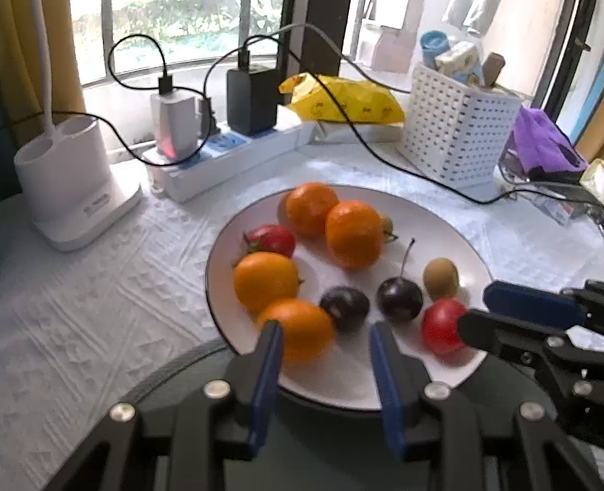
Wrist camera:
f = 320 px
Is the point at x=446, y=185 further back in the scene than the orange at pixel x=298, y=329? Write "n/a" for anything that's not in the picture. Yes.
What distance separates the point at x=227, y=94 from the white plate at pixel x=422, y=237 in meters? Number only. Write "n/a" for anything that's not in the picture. 0.230
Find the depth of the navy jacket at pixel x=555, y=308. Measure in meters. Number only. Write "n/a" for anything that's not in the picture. n/a
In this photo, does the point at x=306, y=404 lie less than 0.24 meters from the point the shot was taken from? Yes.
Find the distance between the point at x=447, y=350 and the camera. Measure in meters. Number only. 0.148
